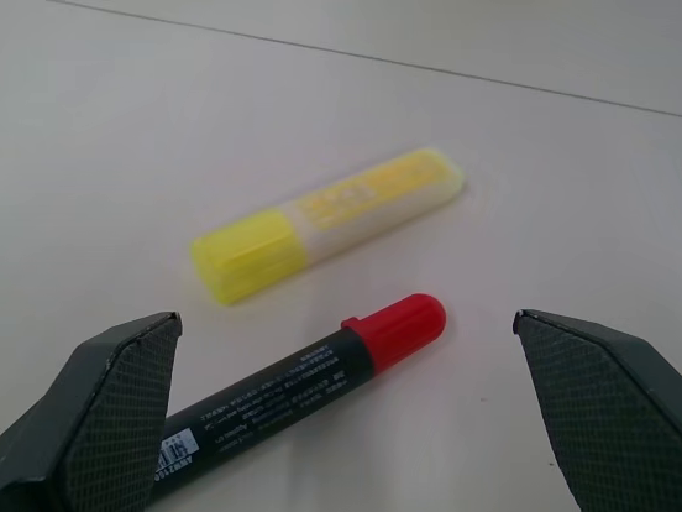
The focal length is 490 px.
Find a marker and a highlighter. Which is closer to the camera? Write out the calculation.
Marker: pixel (299, 377), depth ≈ 13.5 cm
Highlighter: pixel (325, 223), depth ≈ 17.3 cm
Depths: 13.5 < 17.3
Closer: marker
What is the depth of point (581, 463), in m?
0.079
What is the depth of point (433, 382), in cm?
15.5
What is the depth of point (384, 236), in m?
0.191
